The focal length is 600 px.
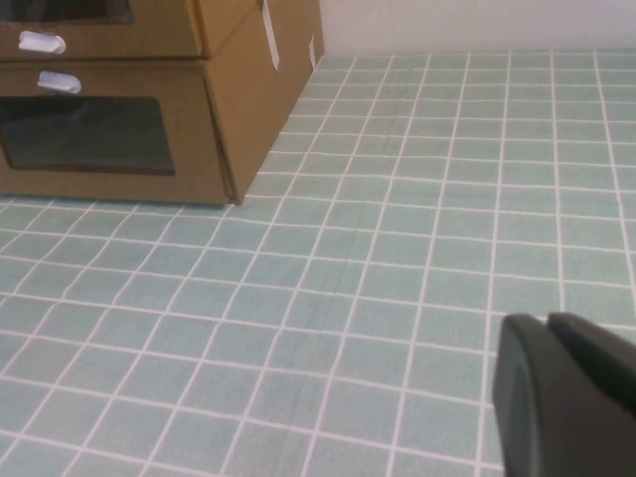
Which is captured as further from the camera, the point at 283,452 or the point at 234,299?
the point at 234,299

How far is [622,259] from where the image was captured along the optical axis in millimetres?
452

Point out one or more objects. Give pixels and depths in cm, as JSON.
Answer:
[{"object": "shoe box", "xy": [110, 30], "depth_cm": 47.7}]

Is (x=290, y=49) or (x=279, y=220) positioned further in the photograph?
(x=290, y=49)

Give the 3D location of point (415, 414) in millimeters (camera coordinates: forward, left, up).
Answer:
(371, -65, -105)

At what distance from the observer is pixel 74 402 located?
16.34 inches

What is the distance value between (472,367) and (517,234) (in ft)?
0.475

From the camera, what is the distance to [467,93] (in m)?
0.688

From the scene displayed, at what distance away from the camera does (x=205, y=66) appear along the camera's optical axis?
0.488 meters

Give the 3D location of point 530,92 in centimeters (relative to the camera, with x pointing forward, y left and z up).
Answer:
(67.0, -24.3, 16.9)

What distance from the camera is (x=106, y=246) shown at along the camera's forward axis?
1.804ft

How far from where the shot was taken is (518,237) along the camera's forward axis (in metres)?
0.487

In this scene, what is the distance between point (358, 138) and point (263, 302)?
0.254m

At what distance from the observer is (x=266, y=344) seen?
1.419 ft

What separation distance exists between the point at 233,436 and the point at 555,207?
32.5 cm

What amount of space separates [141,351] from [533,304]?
28.5cm

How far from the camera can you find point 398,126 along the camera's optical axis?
2.135 feet

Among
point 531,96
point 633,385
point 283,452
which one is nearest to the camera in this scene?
point 633,385
